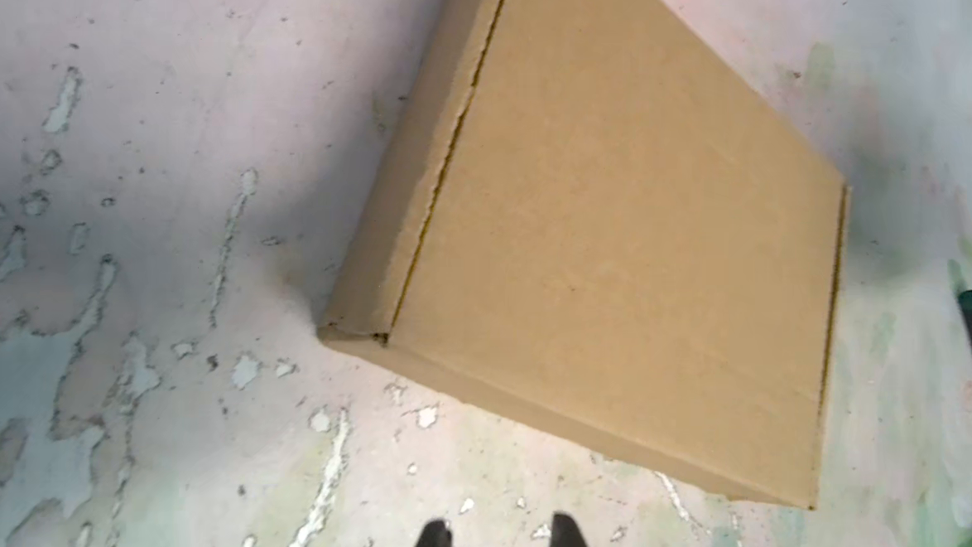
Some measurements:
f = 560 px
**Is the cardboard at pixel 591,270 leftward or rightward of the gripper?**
Right.

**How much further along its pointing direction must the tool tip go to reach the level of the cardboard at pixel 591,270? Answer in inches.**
About 3.3 inches.

